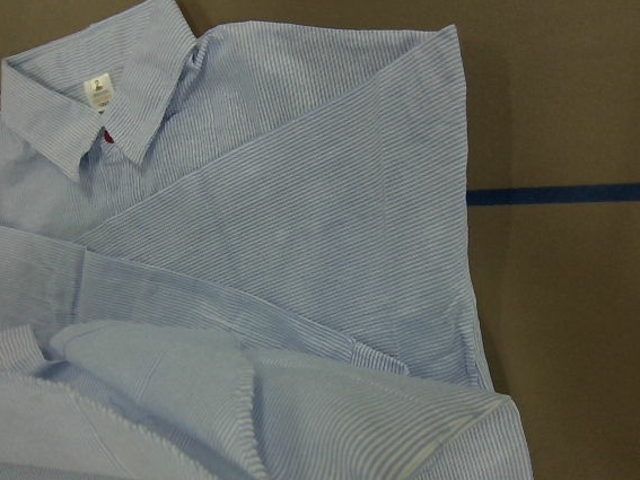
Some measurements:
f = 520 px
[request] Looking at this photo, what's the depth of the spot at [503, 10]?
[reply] 29.6 centimetres.
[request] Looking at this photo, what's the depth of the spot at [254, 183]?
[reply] 36.0 centimetres.
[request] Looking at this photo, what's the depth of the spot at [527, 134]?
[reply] 30.1 centimetres.
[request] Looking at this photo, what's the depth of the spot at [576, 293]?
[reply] 30.1 centimetres.
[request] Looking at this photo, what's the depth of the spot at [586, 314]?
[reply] 30.1 centimetres.
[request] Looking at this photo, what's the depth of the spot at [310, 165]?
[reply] 34.2 centimetres.
